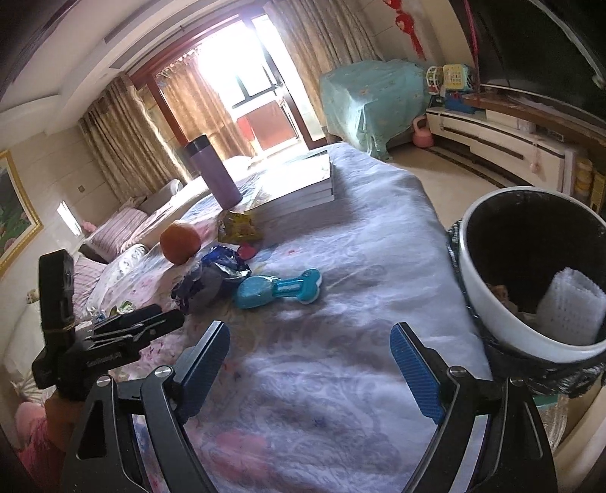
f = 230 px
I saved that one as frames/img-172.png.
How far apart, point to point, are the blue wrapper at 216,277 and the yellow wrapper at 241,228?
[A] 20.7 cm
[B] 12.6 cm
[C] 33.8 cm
B
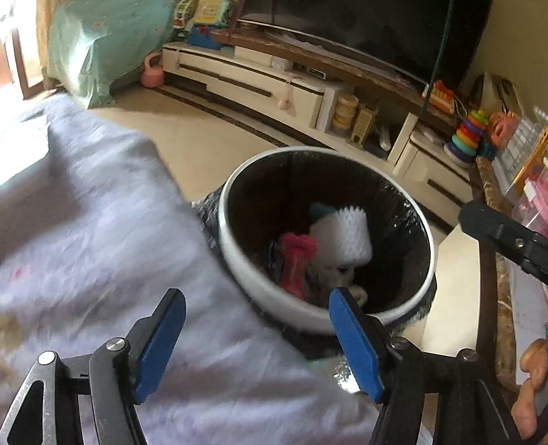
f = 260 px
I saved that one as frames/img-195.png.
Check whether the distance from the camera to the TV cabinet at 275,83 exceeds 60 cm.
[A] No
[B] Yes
B
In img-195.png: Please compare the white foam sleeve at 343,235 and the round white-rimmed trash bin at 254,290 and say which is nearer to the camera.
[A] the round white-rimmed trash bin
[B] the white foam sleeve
A
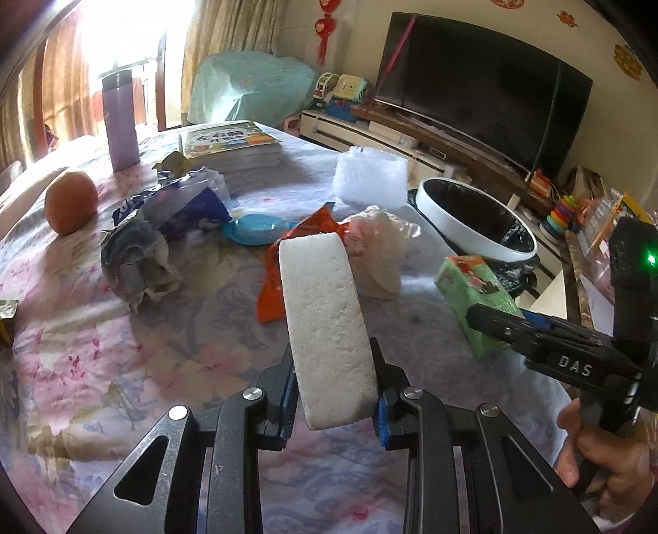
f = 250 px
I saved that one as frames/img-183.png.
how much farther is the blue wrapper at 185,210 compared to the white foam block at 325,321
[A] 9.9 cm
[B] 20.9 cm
A
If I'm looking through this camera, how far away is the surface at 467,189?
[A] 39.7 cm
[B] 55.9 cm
A
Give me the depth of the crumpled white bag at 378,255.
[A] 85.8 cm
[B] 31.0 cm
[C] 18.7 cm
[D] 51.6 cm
C
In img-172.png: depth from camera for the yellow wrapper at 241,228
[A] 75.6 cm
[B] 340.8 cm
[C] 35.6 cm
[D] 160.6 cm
C
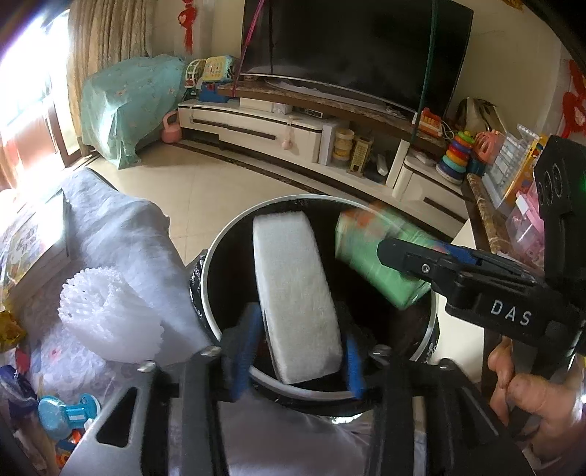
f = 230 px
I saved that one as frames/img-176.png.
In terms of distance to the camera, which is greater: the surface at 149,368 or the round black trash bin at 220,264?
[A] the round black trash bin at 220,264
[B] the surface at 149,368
A
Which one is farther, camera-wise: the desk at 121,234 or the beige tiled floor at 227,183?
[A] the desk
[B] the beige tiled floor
B
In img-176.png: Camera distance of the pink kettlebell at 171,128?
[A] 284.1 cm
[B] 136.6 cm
B
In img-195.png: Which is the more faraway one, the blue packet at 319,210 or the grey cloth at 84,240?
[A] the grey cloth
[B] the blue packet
B
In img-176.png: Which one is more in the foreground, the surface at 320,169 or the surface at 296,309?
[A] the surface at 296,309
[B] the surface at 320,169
A
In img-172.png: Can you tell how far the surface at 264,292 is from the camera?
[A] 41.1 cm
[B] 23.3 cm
B
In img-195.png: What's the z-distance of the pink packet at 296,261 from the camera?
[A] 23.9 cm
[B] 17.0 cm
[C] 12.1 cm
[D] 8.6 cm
A
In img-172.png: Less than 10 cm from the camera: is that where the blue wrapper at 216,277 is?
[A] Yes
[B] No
B
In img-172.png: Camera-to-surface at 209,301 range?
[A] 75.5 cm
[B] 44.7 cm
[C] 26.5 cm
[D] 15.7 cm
C
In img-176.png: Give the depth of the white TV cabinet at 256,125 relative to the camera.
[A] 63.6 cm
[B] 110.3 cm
B
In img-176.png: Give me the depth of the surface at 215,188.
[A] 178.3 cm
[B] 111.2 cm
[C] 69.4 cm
B
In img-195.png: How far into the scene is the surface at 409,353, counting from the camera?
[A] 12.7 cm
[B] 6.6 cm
B
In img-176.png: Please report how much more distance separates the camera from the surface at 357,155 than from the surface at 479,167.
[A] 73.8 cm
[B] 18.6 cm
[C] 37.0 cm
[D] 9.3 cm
C
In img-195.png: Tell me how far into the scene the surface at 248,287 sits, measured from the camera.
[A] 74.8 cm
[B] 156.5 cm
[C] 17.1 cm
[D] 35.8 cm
C
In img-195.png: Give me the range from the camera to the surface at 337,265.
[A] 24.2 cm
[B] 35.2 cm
A
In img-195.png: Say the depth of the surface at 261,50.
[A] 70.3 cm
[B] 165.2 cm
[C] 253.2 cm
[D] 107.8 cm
D
